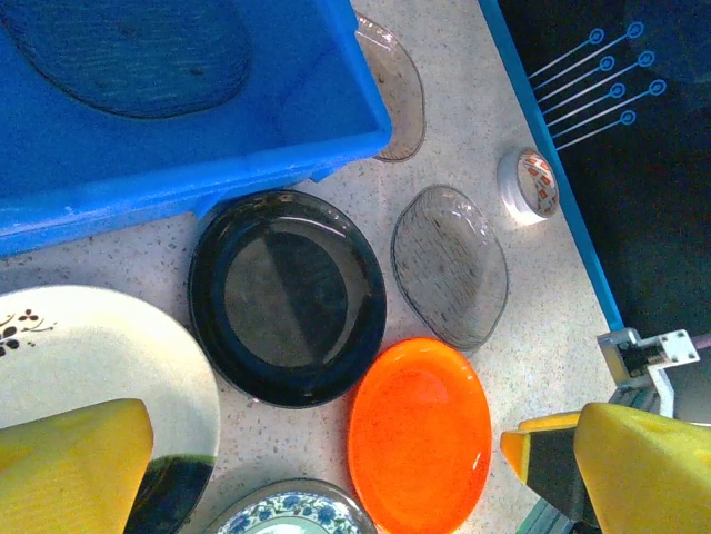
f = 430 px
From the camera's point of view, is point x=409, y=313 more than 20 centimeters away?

Yes

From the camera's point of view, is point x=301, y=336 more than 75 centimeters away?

No

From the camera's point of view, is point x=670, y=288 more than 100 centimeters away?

No

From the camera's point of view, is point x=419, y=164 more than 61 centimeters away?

No

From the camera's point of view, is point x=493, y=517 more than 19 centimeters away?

Yes

